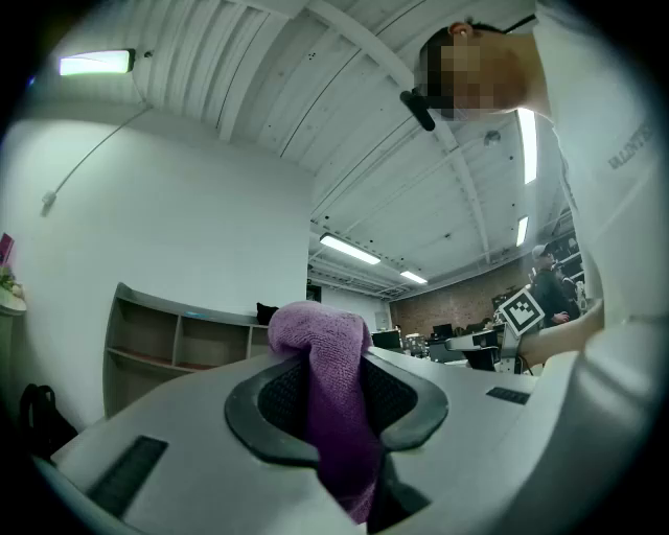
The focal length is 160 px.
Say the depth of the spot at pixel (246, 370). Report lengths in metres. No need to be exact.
Around 0.06 metres.

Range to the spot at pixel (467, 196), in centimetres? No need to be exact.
Around 173 centimetres.

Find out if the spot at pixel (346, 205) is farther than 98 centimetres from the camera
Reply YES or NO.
YES.

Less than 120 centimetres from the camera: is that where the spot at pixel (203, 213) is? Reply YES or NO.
YES.

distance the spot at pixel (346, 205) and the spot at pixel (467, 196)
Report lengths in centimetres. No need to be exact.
Around 178 centimetres.

